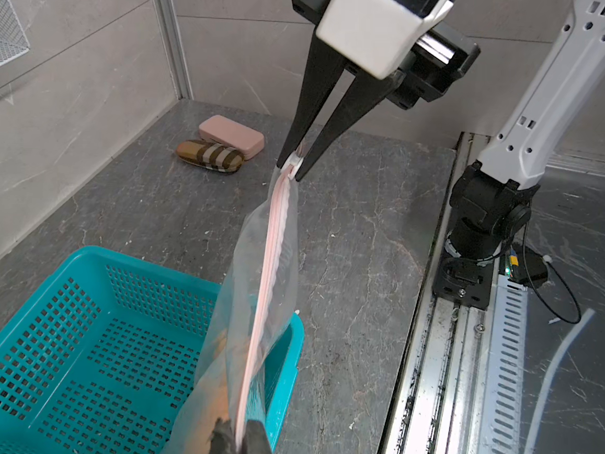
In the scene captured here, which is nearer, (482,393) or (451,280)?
(482,393)

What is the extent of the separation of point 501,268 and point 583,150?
0.34 meters

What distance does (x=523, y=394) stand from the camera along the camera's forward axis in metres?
0.46

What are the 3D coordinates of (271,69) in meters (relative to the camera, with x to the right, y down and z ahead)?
(-0.084, -0.363, 0.890)

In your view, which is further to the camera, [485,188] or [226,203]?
[226,203]

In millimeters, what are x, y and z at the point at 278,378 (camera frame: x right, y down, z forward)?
(-26, 144, 349)

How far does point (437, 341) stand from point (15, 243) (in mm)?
756

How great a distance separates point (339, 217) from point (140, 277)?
360 millimetres

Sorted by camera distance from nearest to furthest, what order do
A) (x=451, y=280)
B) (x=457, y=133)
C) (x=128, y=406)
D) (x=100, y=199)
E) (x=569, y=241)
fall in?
(x=128, y=406) → (x=451, y=280) → (x=569, y=241) → (x=100, y=199) → (x=457, y=133)

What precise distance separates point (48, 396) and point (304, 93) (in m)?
0.49

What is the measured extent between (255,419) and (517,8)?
0.77 metres

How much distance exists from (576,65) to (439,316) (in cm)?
30.1

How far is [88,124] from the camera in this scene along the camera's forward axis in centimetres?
73.1

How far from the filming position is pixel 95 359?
0.45 m

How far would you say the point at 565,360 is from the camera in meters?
0.49

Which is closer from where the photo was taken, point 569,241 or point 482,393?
point 482,393

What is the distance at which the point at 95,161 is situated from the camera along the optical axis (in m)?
0.76

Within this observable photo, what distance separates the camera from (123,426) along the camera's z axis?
0.40 meters

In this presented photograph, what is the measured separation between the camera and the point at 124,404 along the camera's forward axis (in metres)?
0.41

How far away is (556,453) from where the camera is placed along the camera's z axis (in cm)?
41.9

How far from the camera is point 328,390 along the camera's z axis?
44.8cm

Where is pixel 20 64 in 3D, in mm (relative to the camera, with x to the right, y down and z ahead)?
(-514, -279, 573)

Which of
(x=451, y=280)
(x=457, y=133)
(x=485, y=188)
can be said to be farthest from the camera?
(x=457, y=133)
